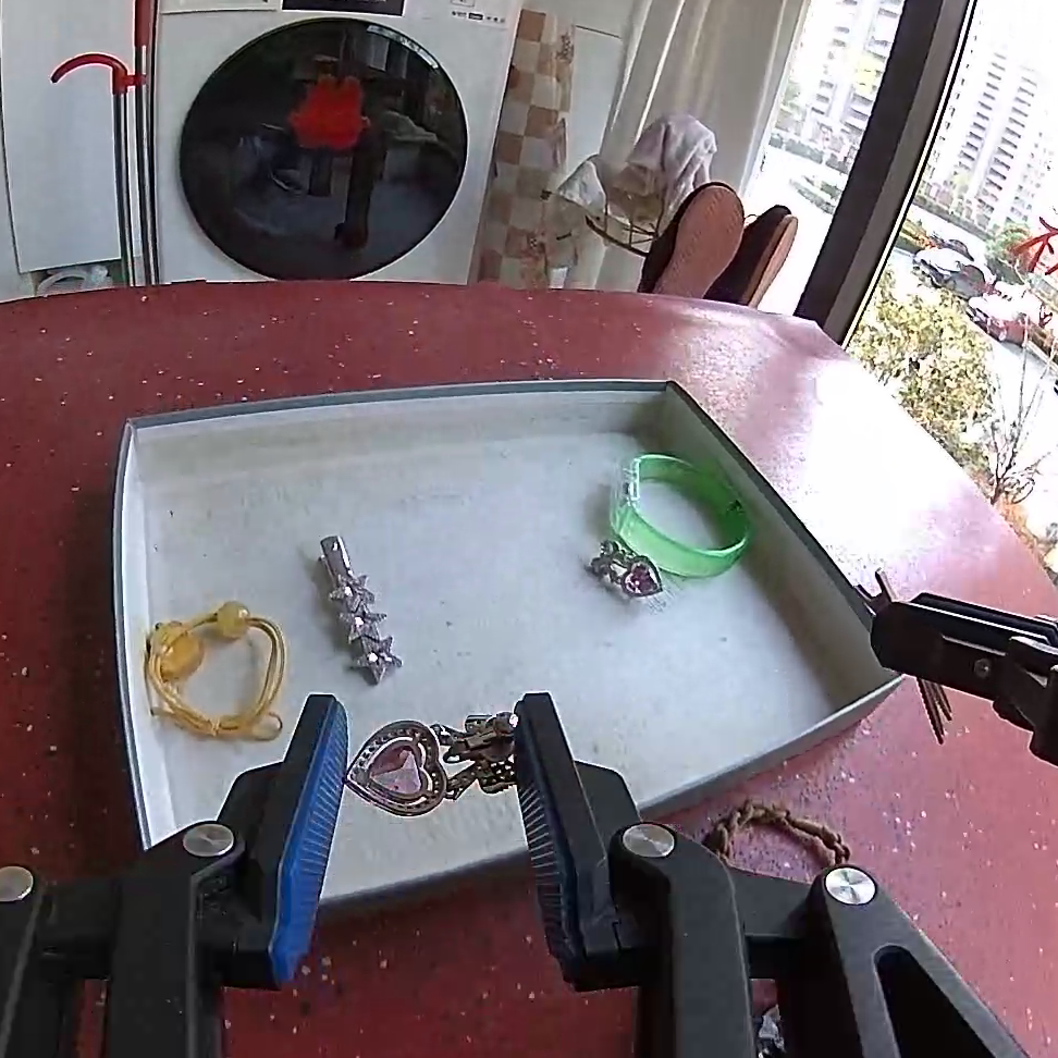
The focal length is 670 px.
Would you say the heart pendant at (395, 772) is wider than 3.1 cm? Format: JSON
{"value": false}

How far is the washing machine at (328, 69) located from the heart pendant at (395, 772) in cm? Format: JSON
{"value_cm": 110.7}

What's the distance to the heart pendant at (395, 772) from the camera position in cm? Format: JSON
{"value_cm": 12.8}

